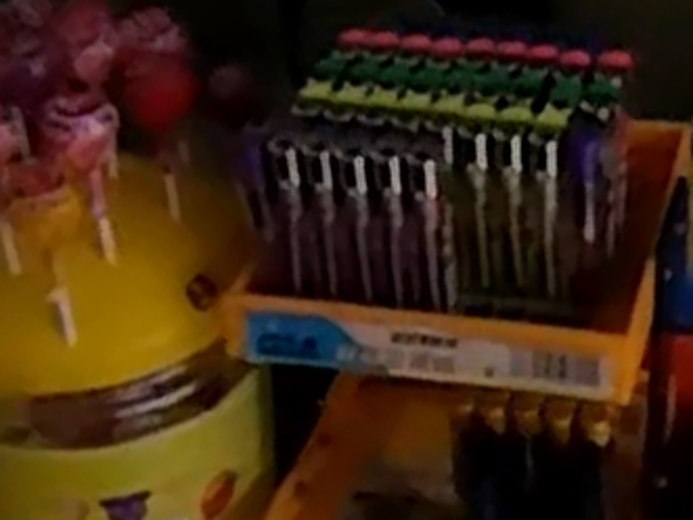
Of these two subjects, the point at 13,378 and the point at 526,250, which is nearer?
the point at 526,250

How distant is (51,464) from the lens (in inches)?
25.95

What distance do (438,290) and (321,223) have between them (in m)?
0.049

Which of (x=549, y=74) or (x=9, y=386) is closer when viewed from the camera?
(x=549, y=74)

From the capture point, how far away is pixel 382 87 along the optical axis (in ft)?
1.933

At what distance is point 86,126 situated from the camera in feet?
1.911

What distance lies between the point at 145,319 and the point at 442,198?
135 mm

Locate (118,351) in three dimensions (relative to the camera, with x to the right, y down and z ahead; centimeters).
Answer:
(-8.6, 3.5, 63.0)

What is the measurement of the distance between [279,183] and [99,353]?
10.9cm

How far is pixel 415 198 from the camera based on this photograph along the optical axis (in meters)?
0.562

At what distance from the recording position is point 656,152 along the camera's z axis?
655mm

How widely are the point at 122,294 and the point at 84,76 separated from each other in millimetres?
82

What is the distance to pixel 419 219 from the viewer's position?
1.859 feet

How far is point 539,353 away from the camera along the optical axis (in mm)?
573

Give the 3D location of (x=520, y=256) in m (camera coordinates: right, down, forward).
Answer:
(0.062, -0.001, 0.581)

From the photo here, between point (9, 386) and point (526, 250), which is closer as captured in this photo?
point (526, 250)

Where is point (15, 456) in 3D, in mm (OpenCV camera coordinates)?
(-133, 80, 671)

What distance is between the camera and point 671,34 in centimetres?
186.0

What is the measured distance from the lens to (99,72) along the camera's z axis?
24.38 inches

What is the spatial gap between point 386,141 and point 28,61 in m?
0.138

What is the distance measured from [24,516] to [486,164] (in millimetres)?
251
